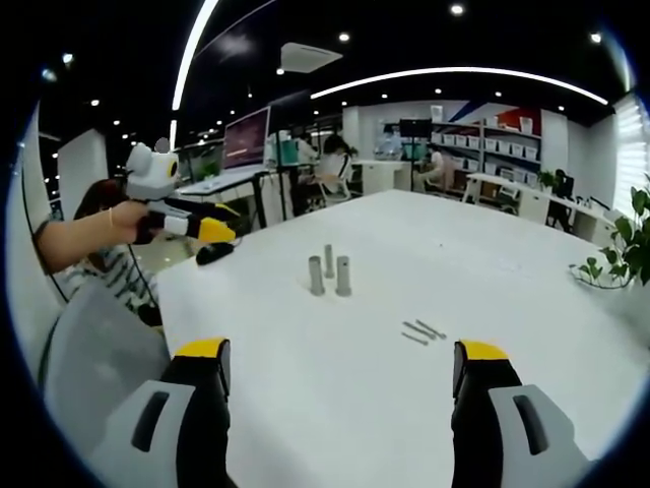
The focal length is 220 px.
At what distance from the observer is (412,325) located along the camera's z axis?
276 millimetres

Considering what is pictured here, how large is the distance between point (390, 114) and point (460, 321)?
6.325m

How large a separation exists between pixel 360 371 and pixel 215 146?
5.906 m

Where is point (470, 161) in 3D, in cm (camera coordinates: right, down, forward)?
(327.9, -211.7, 414.8)

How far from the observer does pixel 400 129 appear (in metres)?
3.516

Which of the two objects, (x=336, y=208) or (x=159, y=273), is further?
(x=336, y=208)

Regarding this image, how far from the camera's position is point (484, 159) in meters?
3.853

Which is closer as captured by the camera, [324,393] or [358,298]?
[324,393]

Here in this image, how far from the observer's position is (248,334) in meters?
0.271

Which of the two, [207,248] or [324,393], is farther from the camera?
[207,248]

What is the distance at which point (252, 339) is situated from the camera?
0.867 feet

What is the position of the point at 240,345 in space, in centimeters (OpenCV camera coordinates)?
(-13.0, 13.2, 25.3)

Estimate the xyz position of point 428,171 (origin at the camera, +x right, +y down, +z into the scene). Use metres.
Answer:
(1.952, -1.625, 4.025)

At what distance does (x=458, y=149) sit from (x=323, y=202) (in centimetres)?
408.8

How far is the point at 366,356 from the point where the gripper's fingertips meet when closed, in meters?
0.136

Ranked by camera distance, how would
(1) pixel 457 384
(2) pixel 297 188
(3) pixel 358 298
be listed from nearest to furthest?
(1) pixel 457 384
(3) pixel 358 298
(2) pixel 297 188

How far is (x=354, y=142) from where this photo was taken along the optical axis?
18.803ft

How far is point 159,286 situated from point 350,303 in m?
0.435

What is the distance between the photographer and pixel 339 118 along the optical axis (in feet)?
18.548

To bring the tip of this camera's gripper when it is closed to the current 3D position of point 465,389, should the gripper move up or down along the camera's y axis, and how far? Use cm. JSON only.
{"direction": "down", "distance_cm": 1.9}

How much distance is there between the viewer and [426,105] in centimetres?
440.5

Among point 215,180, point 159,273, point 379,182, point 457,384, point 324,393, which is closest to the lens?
point 457,384

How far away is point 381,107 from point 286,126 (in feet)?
15.658

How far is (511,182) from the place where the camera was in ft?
7.774

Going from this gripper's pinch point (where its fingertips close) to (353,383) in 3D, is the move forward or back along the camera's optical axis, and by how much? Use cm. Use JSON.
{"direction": "forward", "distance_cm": 7.7}

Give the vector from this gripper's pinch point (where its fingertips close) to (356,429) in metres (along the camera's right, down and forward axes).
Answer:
(0.017, 0.111, 0.026)

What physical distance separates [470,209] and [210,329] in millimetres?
998
